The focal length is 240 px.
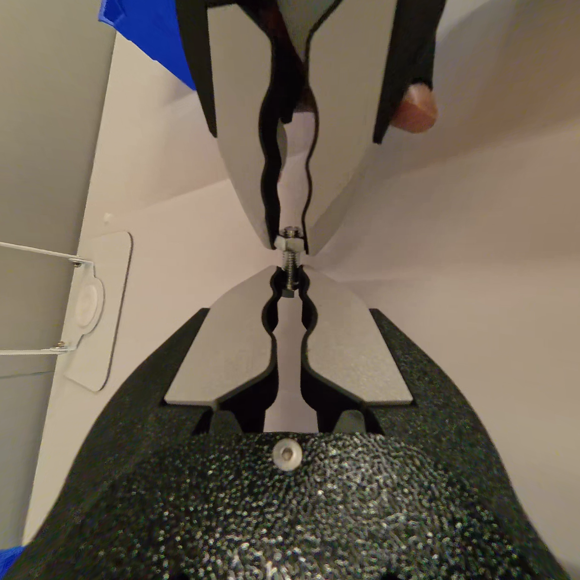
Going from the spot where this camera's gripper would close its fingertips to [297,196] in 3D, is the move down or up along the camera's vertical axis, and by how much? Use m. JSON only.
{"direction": "up", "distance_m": 0.070}

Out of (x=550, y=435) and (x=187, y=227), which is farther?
(x=187, y=227)

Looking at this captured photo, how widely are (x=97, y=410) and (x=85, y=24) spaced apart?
702 mm

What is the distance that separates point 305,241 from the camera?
119 millimetres

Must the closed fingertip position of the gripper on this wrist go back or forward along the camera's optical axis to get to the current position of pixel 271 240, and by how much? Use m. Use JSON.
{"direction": "back", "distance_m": 0.019}

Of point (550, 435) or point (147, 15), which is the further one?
point (147, 15)

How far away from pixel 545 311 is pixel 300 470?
0.467 feet

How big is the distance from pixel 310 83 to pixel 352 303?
0.271 ft

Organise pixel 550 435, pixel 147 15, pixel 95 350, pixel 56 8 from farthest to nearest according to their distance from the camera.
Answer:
1. pixel 56 8
2. pixel 95 350
3. pixel 147 15
4. pixel 550 435

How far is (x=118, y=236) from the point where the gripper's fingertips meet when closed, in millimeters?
340

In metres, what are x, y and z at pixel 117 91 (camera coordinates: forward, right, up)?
(0.461, -0.328, 0.377)

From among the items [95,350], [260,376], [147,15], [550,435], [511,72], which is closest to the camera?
[260,376]

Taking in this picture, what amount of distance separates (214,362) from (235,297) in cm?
3.5

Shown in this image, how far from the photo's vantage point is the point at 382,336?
0.275ft

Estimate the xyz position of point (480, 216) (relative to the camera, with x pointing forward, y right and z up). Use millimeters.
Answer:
(137, 107, 41)

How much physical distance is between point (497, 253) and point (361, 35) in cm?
12.0

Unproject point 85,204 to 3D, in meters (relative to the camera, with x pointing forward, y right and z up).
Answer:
(0.464, -0.390, 0.163)

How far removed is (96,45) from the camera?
1.593ft

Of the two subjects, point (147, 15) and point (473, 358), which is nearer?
point (473, 358)

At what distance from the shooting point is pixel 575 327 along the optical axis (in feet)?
0.367

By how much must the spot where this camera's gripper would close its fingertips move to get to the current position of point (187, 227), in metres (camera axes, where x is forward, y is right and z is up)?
(0.137, -0.118, 0.062)

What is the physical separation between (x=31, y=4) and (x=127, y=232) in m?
0.450

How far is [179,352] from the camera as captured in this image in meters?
0.077

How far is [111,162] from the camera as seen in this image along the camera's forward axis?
0.425 m

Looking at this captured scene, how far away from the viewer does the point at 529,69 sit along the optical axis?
0.446ft

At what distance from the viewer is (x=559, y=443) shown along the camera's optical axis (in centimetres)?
10.9

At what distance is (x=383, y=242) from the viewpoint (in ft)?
0.535
